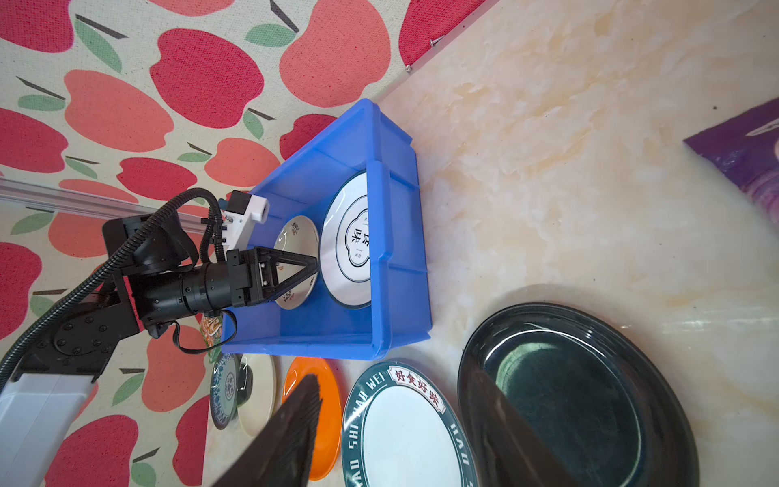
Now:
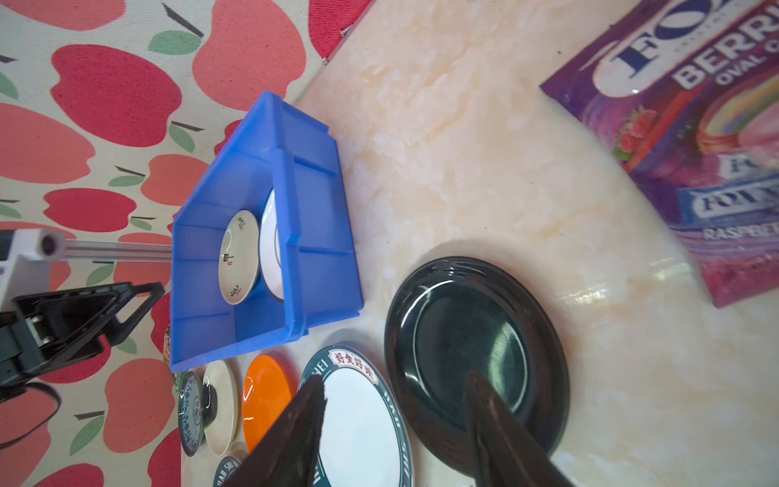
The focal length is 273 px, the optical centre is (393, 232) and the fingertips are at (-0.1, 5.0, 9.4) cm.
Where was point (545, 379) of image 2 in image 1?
[660, 459]
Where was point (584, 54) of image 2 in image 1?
[756, 118]
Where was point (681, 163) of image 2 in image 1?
out of view
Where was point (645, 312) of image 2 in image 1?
out of view
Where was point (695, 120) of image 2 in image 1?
out of view
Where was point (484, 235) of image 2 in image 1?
[591, 287]
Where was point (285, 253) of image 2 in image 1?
[377, 269]
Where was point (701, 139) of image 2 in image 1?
out of view
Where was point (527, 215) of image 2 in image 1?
[650, 277]
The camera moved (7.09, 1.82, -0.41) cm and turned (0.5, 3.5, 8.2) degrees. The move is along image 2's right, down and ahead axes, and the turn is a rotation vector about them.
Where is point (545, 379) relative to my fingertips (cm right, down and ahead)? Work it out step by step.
Match in image 1: (660, 459)
Lens distortion: small
Corrected for the turn = (660, 459) rotated by (-0.5, -3.5, -8.2) degrees = (658, 412)
Shift in x = 658 - 545 = 113 px
Pixels from centre = 658 - 393 = 265 px
Depth = (focal length * move right - pixels from centre * move ahead) / shift = (273 * 7.09 - 265 * (-0.41)) / 113 = (1935.57 - (-108.65)) / 113 = 2044.22 / 113 = 18.1 cm
Right of the camera ≈ 10.1 cm
Down from the camera ≈ 9.2 cm
Offset = (right, down, depth) - fingertips = (10.1, 9.2, 18.1) - (-0.1, 5.0, 9.4) = (10.2, 4.2, 8.7) cm
Would the fingertips close on that exact spot? no
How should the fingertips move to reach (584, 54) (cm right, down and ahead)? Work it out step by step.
Match in image 1: (756, 118)
Lens distortion: small
Corrected for the turn = (756, 118) rotated by (-0.5, -3.5, -8.2) degrees = (694, 83)
Shift in x = 694 - 584 = 110 px
Pixels from centre = 694 - 393 = 301 px
Depth = (focal length * move right - pixels from centre * move ahead) / shift = (273 * 7.09 - 301 * (-0.41)) / 110 = (1935.57 - (-123.41)) / 110 = 2058.98 / 110 = 18.7 cm
Right of the camera ≈ 13.1 cm
Down from the camera ≈ -11.4 cm
Offset = (right, down, depth) - fingertips = (13.1, -11.4, 18.7) - (-0.1, 5.0, 9.4) = (13.2, -16.4, 9.3) cm
Would the fingertips close on that exact spot? no
